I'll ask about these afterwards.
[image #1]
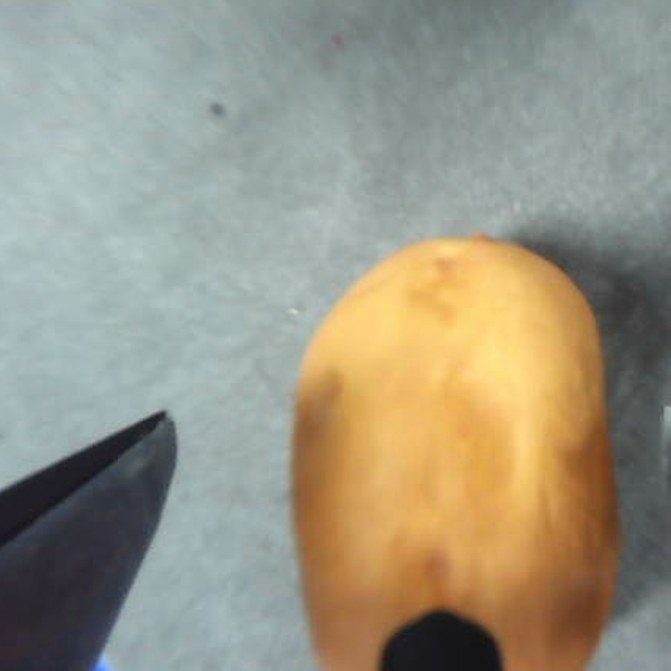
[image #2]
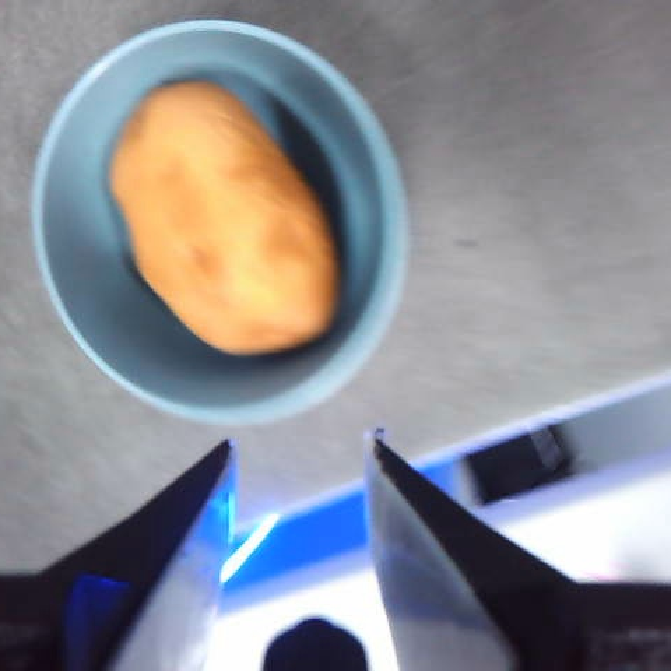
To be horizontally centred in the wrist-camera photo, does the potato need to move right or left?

right

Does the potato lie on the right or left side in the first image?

right

